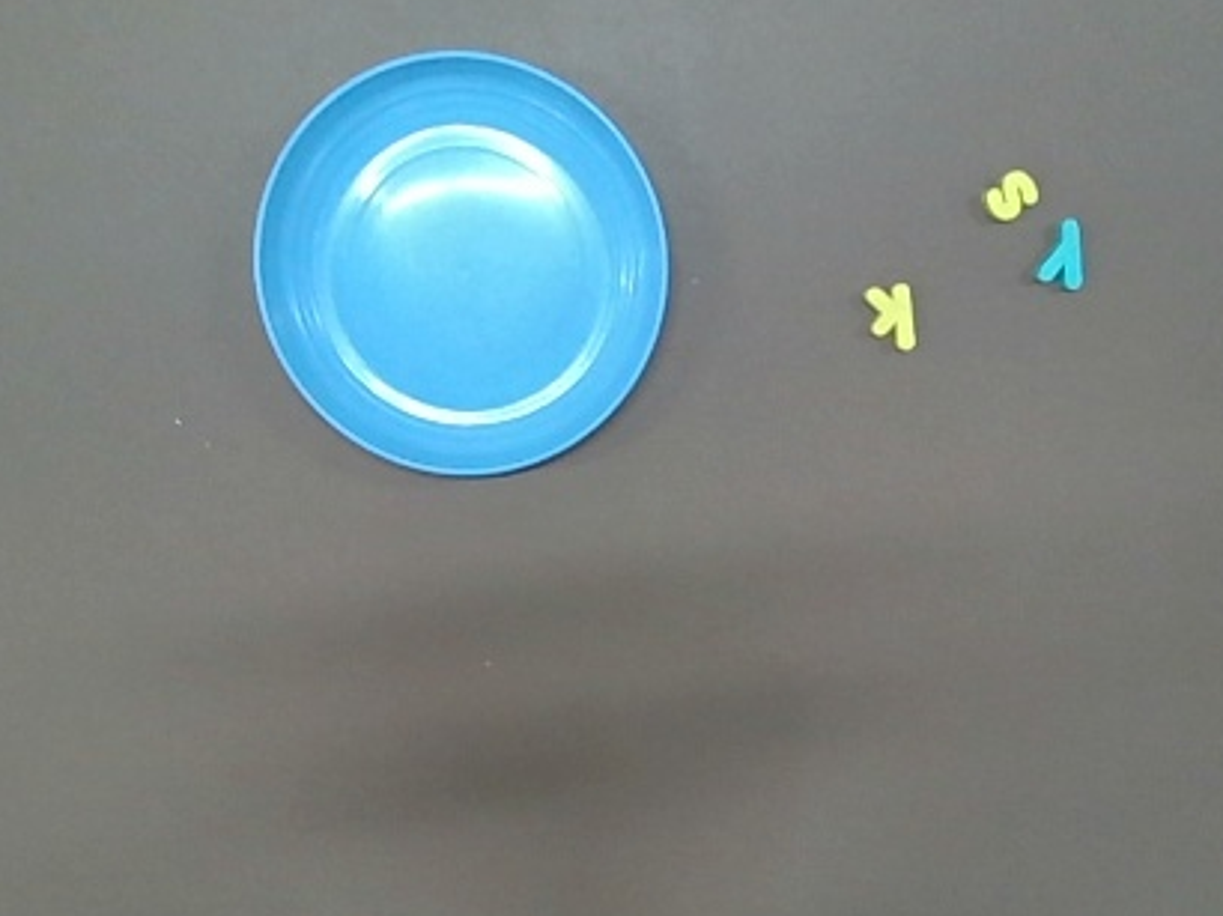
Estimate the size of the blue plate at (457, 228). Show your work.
Real size ≈ 19.7 cm
Edge pixels: (460, 52), (460, 472)
Size in the image = 472 − 52 = 420 px
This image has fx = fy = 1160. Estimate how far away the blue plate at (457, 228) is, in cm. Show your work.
Depth = focal length × real size / size in the image = 1160 × 19.7 / 420 = 54.4 cm
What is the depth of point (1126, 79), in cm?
56.5
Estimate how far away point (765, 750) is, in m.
0.639
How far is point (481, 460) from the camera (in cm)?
57.9
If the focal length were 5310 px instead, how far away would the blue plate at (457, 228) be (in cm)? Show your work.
Depth = focal length × real size / size in the image = 5310 × 19.7 / 420 = 249.1 cm
